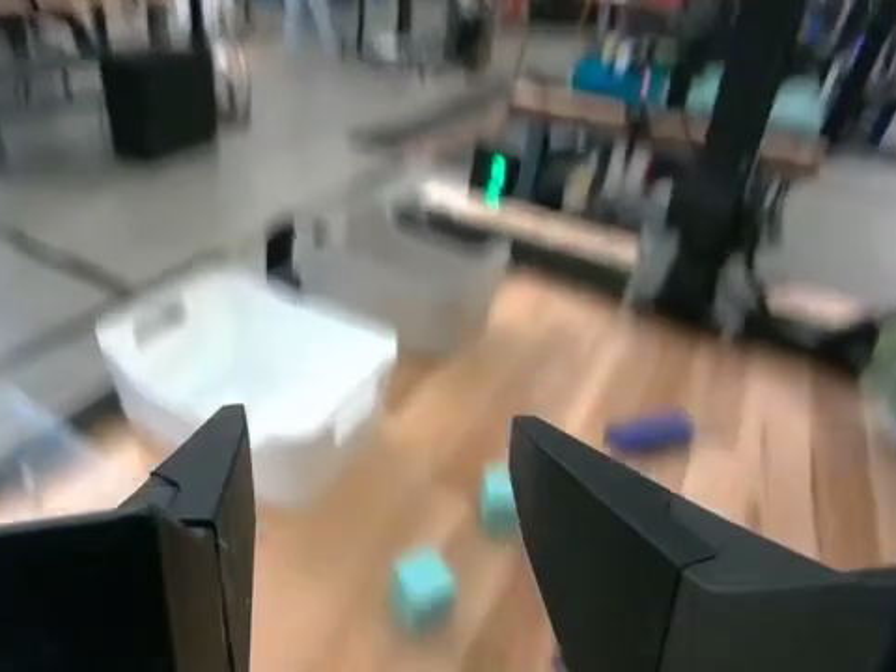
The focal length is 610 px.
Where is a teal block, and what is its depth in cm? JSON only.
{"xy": [422, 577], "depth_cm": 35.0}
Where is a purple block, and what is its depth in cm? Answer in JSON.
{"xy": [652, 432], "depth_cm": 49.8}
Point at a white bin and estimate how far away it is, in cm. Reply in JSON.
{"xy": [219, 342], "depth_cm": 55.6}
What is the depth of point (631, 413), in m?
0.541
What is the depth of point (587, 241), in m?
0.840
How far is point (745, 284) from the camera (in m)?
0.657
